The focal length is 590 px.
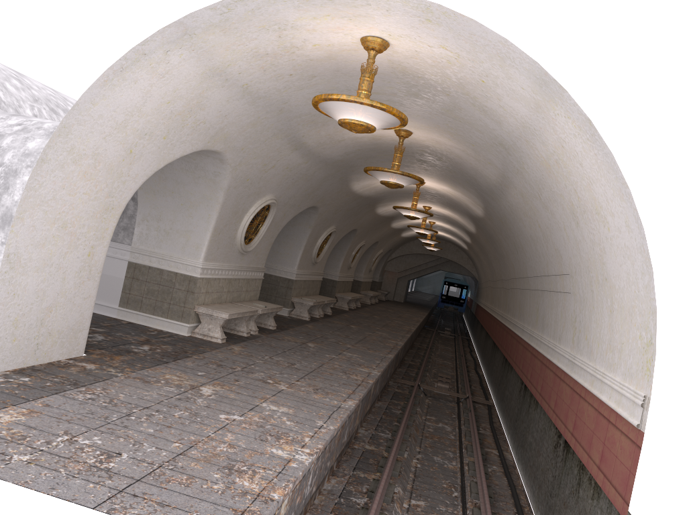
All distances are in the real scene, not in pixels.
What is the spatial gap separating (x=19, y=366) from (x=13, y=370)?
117 millimetres

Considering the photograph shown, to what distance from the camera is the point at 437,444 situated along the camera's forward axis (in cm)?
1069

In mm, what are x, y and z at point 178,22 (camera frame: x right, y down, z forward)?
(-1464, -2081, 5266)

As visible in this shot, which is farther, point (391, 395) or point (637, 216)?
point (391, 395)

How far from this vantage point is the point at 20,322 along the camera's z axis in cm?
585

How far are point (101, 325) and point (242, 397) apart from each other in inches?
138

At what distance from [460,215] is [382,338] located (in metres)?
5.04

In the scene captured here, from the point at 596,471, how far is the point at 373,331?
36.3ft

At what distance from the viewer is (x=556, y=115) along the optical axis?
5.18 m

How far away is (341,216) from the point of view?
16.9 metres

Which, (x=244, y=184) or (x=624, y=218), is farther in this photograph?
(x=244, y=184)

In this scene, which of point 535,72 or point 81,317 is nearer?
point 535,72

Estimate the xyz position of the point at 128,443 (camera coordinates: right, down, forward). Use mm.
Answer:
(-1672, 1448, 4627)

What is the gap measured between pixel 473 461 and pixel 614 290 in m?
4.91

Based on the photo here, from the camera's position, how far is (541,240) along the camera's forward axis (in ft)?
29.8

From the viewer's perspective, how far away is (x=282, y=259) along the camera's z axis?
15.7 m

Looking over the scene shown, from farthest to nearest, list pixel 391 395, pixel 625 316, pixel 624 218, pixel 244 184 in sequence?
pixel 391 395
pixel 244 184
pixel 625 316
pixel 624 218

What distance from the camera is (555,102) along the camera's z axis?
16.4 ft

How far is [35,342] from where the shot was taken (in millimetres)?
6131

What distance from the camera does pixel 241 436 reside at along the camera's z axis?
5347 mm

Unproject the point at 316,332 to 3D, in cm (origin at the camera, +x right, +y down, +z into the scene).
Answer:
(-62, 171, 1351)

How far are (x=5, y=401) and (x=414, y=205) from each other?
10761mm

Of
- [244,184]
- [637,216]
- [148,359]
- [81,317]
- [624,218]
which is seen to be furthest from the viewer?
[244,184]
